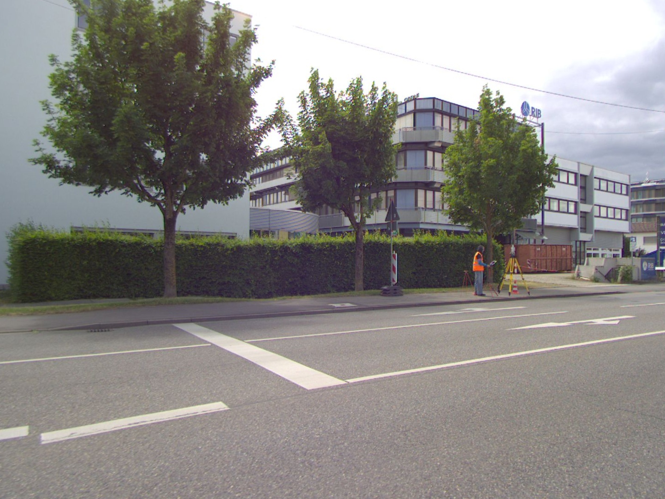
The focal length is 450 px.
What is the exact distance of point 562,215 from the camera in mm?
57904

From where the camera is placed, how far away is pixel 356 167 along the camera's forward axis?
56.0ft

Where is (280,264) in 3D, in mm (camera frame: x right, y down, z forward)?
(-2171, 601, 18838)

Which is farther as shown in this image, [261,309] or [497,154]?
[497,154]

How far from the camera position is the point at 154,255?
55.5 feet

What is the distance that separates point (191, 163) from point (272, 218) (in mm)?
15662

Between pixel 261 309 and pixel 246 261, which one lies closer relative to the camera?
pixel 261 309

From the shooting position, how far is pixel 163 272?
556 inches

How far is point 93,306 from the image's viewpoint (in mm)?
10498

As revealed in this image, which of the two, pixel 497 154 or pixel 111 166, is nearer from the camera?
pixel 111 166

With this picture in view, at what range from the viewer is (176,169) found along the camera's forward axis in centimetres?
1422

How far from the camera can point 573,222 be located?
195 feet

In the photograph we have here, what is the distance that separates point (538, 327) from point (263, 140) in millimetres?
11920

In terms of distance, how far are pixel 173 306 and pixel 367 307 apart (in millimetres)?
4960

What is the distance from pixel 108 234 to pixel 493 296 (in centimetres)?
1362

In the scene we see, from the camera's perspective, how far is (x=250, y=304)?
11874 mm

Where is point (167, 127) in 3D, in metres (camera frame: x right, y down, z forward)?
(-4.96, -3.48, 13.30)

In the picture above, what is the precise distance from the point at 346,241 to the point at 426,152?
2606 cm

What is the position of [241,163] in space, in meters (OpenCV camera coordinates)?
(-3.03, -2.72, 14.87)

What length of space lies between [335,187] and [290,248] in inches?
132

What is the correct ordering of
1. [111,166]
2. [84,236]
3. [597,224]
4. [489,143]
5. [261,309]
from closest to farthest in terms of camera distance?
1. [261,309]
2. [111,166]
3. [84,236]
4. [489,143]
5. [597,224]

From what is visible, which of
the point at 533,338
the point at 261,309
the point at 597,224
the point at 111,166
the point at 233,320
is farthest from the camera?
the point at 597,224

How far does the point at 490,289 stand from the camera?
17444 millimetres
